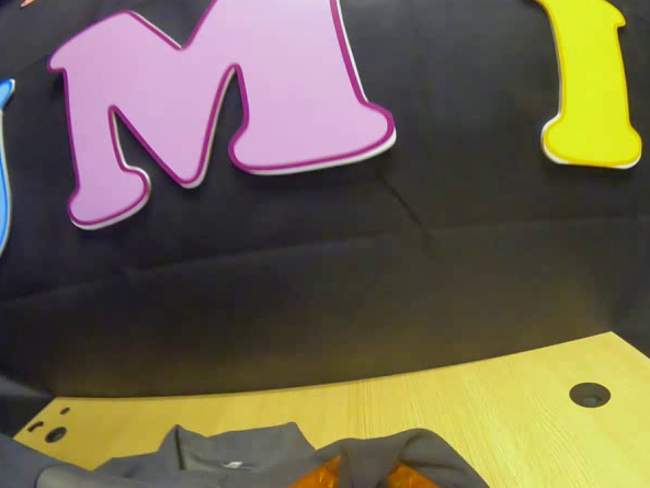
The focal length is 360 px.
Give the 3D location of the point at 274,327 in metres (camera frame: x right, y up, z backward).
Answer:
(-0.062, -0.112, -0.412)

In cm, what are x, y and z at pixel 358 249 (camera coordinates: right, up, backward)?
(3.5, -0.6, -36.6)

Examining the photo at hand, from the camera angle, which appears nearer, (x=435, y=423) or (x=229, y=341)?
(x=435, y=423)

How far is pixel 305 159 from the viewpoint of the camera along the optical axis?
0.325m

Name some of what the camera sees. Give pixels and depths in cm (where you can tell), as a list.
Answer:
- garment [203, 481]
- table [620, 487]: 15.5 cm

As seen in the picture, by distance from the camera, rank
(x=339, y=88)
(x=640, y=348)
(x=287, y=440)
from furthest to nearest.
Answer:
(x=640, y=348) > (x=287, y=440) > (x=339, y=88)

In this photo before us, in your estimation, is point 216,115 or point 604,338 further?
point 604,338

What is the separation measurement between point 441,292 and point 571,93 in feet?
1.008

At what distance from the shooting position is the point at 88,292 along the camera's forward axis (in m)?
0.391

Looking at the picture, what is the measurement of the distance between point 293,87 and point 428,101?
0.405ft

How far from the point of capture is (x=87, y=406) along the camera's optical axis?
0.494 metres

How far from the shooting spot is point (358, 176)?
333mm

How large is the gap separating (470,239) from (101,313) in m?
0.477

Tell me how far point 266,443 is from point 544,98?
531 mm

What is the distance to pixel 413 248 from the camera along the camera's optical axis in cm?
36.5

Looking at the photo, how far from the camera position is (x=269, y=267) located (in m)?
0.376

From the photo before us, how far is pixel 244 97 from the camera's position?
301 mm

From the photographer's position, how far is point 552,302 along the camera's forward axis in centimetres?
39.3
